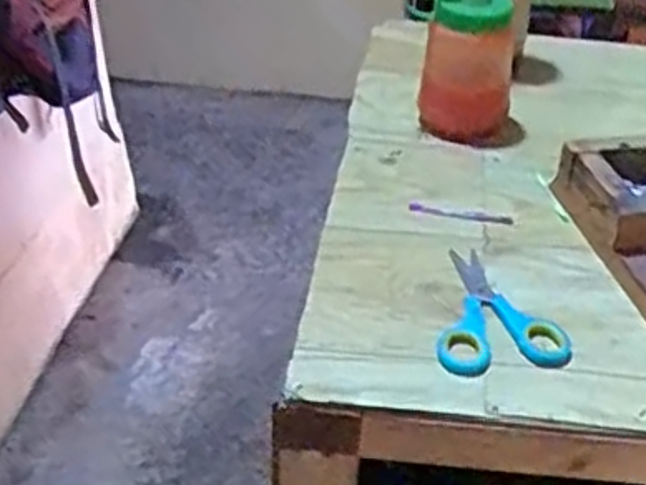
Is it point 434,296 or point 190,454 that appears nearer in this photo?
point 434,296

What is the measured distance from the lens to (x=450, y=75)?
0.744 m

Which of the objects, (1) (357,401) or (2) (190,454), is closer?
(1) (357,401)

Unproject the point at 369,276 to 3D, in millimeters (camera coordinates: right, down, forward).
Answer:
(30, 22, 614)

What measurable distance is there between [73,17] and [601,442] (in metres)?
1.367

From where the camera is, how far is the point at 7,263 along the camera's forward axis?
1.978 m

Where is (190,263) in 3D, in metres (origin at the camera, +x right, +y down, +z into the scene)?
(-0.306, 0.050, 2.304)

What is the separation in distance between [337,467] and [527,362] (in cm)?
12.6

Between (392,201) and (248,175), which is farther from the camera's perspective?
(248,175)

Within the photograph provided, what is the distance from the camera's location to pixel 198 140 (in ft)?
8.461

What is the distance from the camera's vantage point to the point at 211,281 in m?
2.278

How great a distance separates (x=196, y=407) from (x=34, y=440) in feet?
1.006

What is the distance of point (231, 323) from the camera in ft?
7.140

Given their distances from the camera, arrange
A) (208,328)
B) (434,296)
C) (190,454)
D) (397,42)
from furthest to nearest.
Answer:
(208,328), (190,454), (397,42), (434,296)

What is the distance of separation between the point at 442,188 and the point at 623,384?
22.4 cm

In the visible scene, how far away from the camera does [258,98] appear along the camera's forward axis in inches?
114.96

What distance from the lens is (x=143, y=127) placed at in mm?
2575

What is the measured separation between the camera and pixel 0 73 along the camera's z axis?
154.7 centimetres

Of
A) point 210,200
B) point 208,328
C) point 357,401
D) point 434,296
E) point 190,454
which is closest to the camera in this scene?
point 357,401

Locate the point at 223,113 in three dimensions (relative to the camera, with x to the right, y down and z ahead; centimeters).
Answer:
(-27.5, -36.1, 278.7)

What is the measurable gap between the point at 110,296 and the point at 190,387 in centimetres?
34.1

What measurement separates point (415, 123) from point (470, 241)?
17.2 centimetres

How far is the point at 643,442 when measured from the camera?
0.507 metres
